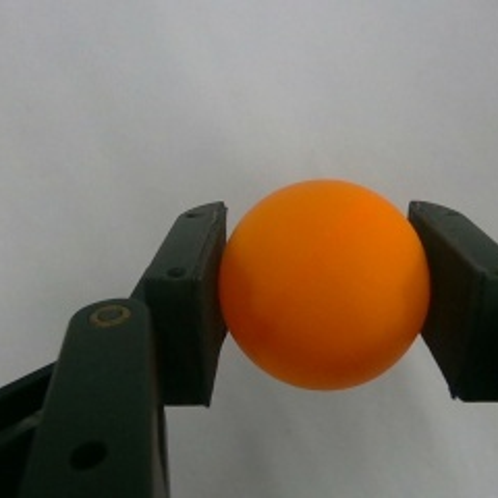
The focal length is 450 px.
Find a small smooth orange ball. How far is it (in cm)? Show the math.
Location: (324, 274)
Endpoints: (220, 285), (428, 285)
Span in pixels = 428 - 220 = 208 px
True span ≈ 4.2 cm
Depth = focal length × true span / span in pixels = 450 × 4.2 / 208 = 9.1 cm
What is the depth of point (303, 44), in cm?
15.3
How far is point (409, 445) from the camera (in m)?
0.158
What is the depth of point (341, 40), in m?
0.152
